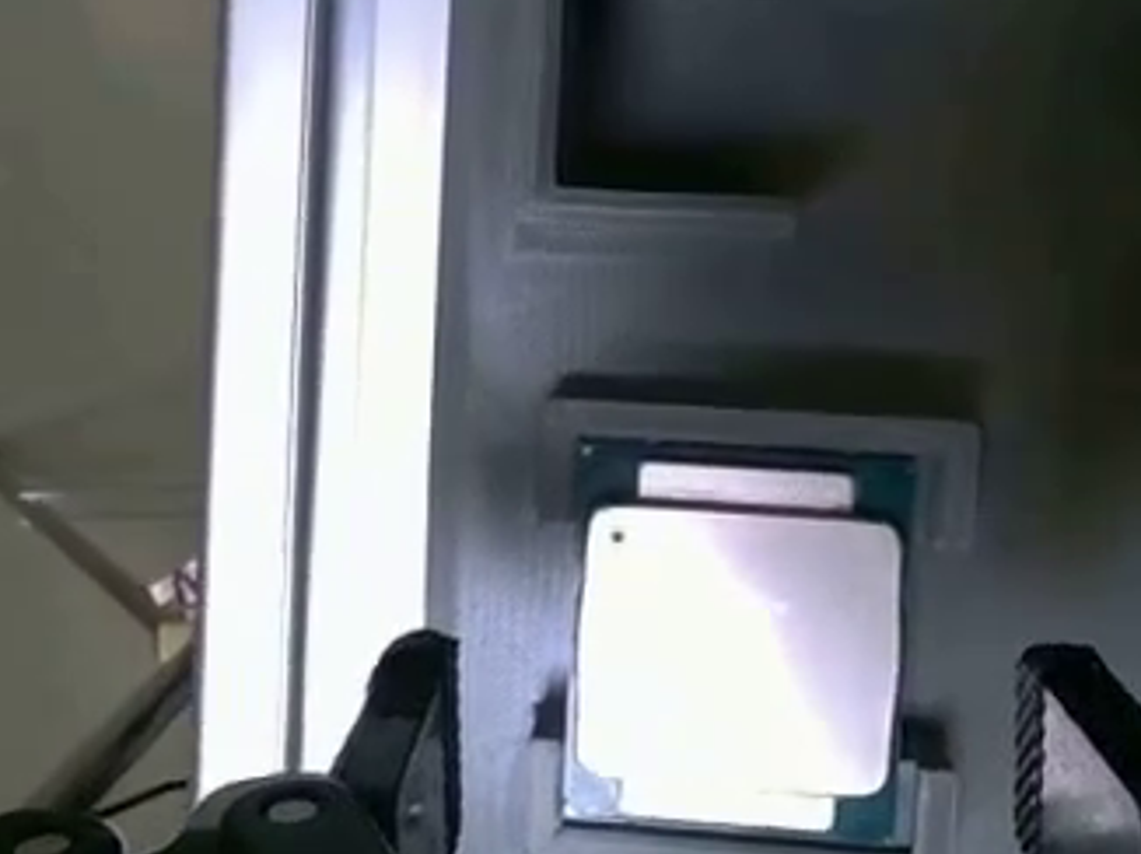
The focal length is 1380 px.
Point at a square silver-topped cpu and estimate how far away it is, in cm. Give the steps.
Position in the image: (736, 628)
Edges: (580, 658), (898, 674)
Size in pixels = sqrt((898 - 580)**2 + (674 - 658)**2) = 318 px
True size ~ 4.1 cm
Depth = focal length * true size / size in pixels = 1380 * 4.1 / 318 = 17.8 cm
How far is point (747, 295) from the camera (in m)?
0.190
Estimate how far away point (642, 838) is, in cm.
18.4
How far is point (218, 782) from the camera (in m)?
0.205
